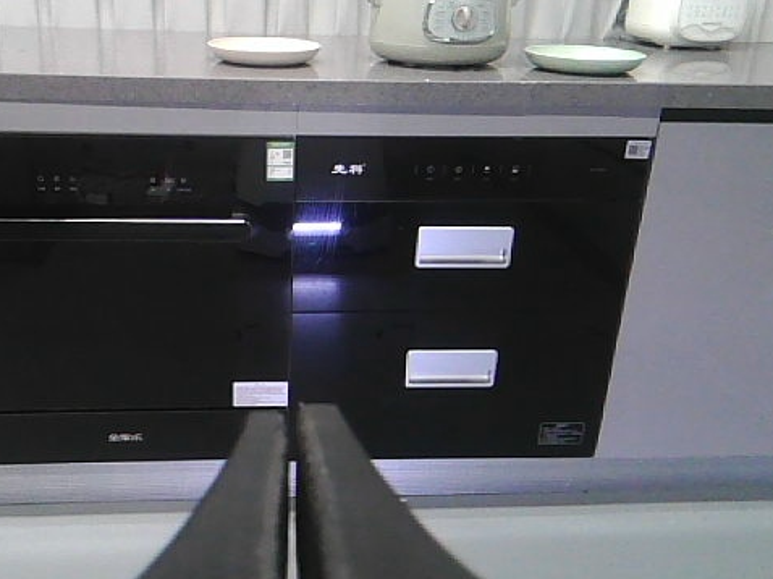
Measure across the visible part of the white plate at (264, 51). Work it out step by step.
True span ~ 18.0 cm
Edge pixels: (209, 50), (317, 53)
Span in pixels = sqrt((317 - 209)**2 + (53 - 50)**2) = 108 px
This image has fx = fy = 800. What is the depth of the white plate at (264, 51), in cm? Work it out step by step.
Depth = focal length * true span / span in pixels = 800 * 18.0 / 108 = 133.3 cm
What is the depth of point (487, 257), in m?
1.374
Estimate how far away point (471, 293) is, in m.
1.398
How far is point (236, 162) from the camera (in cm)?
128.2
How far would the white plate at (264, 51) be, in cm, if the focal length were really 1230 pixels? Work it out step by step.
Depth = focal length * true span / span in pixels = 1230 * 18.0 / 108 = 205.0 cm
